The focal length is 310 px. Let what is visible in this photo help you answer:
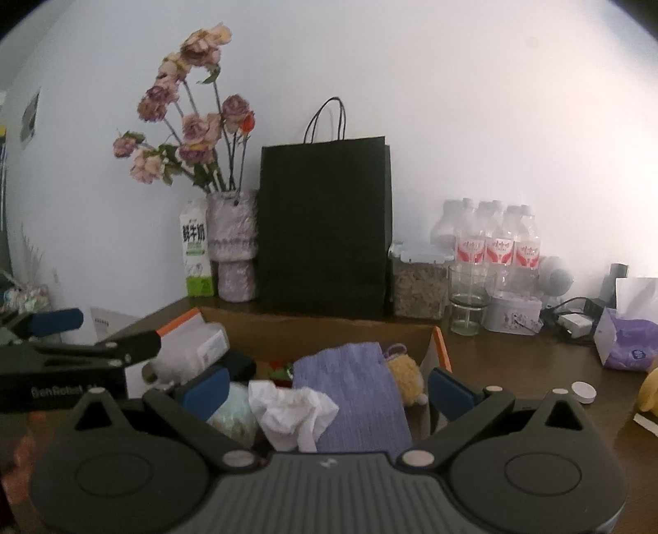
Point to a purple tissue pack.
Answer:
[627,341]

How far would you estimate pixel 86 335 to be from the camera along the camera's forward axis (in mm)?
1157

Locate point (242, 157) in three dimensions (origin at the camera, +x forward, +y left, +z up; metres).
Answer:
(0.612, 0.194, 0.308)

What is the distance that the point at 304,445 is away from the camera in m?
0.217

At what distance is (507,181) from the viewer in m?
0.522

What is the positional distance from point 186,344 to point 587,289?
791 millimetres

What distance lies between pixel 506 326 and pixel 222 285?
0.597m

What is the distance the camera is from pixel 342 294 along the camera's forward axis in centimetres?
57.5

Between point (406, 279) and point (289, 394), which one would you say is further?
point (406, 279)

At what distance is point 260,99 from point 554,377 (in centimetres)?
80.9

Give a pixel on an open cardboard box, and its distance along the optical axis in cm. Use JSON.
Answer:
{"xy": [312, 328], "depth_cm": 38.6}

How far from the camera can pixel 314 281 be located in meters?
0.586

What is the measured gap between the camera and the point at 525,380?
344mm

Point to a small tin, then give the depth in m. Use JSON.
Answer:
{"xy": [513, 314], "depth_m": 0.470}

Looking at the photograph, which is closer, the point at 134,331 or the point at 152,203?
the point at 134,331

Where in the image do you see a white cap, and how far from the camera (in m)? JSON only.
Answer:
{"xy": [583, 390], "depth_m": 0.285}

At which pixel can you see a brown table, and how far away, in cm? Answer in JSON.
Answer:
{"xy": [513, 362], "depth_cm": 39.0}

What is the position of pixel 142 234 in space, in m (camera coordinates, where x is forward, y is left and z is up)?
(0.839, 0.601, 0.200)

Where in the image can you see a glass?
(466, 302)

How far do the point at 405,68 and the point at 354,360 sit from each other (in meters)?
0.604

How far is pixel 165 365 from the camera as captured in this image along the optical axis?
308 mm

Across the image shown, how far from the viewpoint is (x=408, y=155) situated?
570mm

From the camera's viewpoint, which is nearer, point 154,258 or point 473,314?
point 473,314
